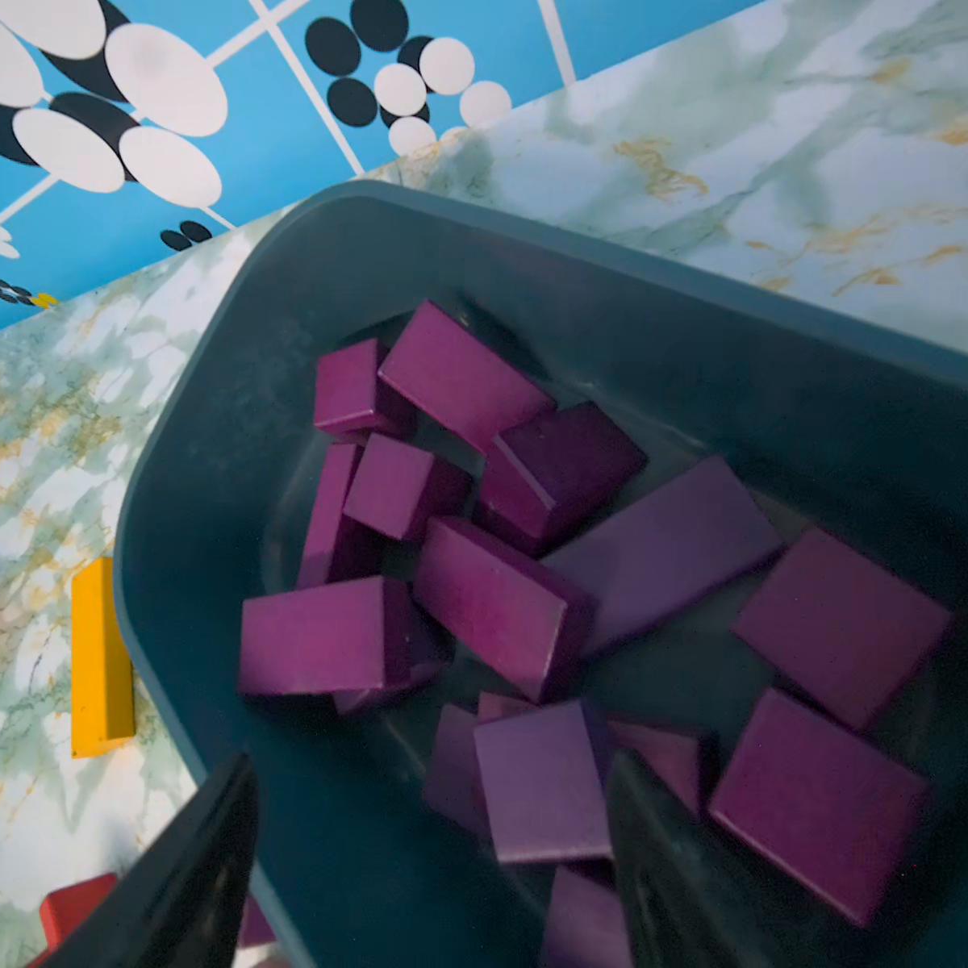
| the purple bricks depth estimate | 0.153 meters |
| length (the purple bricks) | 0.054 meters |
| one of the purple bricks grasp width | 0.031 meters |
